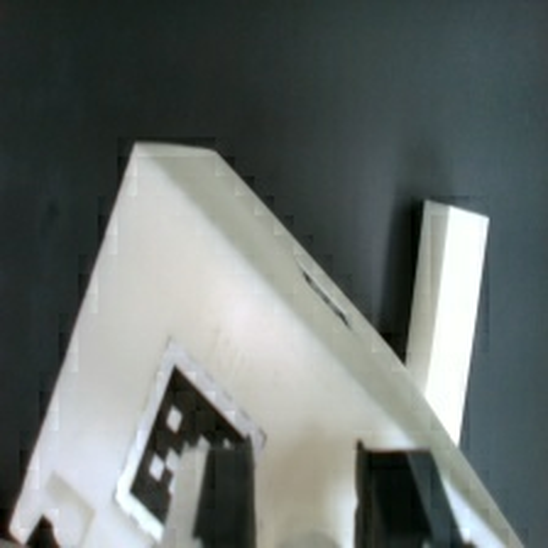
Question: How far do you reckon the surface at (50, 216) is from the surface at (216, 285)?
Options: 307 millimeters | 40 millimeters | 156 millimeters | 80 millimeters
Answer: 156 millimeters

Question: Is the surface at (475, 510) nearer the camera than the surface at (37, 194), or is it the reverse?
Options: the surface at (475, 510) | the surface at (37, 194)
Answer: the surface at (475, 510)

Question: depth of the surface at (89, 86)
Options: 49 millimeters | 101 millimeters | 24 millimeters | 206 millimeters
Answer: 206 millimeters

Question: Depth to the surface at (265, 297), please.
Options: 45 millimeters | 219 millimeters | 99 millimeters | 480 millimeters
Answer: 99 millimeters

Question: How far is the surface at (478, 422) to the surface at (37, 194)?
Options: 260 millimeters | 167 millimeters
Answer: 260 millimeters

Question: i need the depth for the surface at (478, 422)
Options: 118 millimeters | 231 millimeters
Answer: 231 millimeters

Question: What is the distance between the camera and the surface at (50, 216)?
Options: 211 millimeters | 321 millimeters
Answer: 211 millimeters

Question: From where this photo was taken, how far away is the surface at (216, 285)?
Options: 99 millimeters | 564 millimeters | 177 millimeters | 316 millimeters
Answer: 99 millimeters

